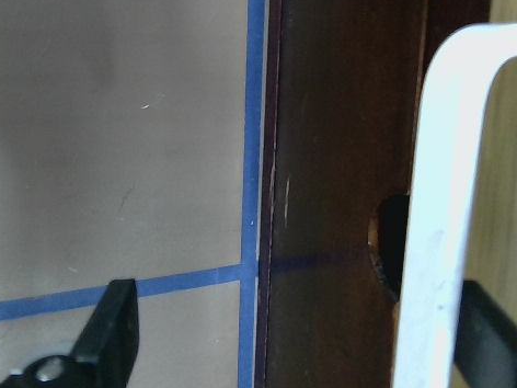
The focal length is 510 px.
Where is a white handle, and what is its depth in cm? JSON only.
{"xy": [463, 67], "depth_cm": 11.6}
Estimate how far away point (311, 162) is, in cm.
24.0
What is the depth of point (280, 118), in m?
0.26
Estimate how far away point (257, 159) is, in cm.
28.5
